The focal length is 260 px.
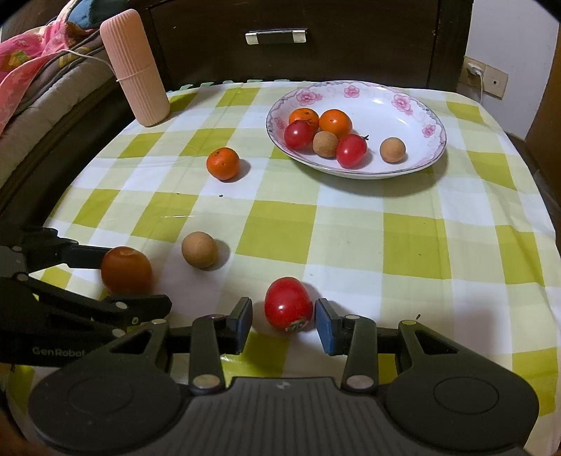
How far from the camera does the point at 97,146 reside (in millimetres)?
345

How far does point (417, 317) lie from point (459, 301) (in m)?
0.04

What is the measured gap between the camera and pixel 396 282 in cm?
17.1

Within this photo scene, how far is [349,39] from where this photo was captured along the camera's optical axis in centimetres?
27.2

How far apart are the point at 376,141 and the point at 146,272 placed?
0.24 meters

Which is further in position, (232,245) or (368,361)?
(232,245)

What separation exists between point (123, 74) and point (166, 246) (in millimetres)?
258

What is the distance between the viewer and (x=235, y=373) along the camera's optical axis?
0.15 metres

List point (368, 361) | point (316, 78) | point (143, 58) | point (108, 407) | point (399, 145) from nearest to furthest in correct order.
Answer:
1. point (108, 407)
2. point (368, 361)
3. point (399, 145)
4. point (143, 58)
5. point (316, 78)

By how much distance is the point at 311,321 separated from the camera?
164mm

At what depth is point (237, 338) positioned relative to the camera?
0.10 m

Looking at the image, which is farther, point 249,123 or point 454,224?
point 249,123

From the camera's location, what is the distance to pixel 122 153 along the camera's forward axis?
30.2cm

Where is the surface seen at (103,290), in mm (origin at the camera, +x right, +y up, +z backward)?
(-157, -41, -188)

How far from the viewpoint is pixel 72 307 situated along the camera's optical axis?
98 millimetres

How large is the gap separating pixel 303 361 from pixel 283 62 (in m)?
0.40

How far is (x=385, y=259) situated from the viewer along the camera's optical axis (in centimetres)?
18.2

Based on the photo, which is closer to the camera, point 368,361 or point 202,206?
point 368,361

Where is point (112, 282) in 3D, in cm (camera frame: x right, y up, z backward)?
(-12.1, -2.8, -15.7)

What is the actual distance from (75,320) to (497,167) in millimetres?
376

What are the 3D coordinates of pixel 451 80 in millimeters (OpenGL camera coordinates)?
(247, 238, -264)

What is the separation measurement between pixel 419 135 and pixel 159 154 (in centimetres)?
30.3

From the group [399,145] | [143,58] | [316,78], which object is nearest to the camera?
[399,145]
